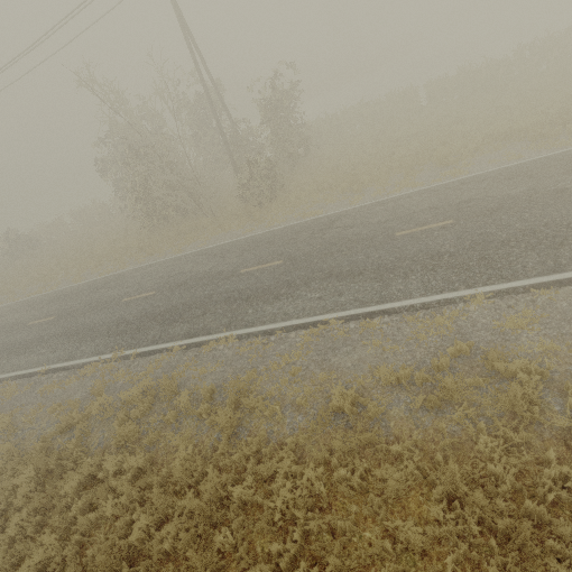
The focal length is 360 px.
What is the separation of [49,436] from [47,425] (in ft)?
2.51

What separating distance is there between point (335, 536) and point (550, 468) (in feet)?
11.8

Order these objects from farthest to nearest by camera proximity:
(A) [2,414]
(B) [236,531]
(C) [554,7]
(C) [554,7] > (A) [2,414] > (B) [236,531]

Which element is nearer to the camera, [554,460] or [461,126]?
[554,460]

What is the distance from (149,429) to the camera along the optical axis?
8.60 meters

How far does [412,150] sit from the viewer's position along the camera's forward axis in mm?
19319

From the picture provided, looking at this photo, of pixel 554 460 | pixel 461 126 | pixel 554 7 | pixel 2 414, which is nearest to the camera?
pixel 554 460

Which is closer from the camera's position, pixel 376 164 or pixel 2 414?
pixel 2 414

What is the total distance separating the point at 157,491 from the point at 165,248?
15636 mm

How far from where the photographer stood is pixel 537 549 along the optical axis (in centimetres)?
452

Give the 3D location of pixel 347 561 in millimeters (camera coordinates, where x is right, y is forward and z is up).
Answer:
(904, 5122, -4103)

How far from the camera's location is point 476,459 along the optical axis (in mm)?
5733

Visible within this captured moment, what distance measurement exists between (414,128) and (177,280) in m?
16.0

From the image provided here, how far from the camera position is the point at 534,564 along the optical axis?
4.82 m

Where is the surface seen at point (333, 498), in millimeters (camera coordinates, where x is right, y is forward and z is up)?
(860, 6338, -3881)

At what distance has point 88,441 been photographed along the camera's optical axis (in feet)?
30.8

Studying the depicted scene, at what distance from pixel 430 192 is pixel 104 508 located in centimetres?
1451

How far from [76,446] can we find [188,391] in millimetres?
3295

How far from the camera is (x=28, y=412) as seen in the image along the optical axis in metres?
11.4

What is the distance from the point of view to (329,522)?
6.03 meters

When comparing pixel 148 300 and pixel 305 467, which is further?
pixel 148 300

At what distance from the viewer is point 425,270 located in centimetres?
1037

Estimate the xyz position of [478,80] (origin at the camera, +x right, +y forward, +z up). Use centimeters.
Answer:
(1183, 2365, 1265)
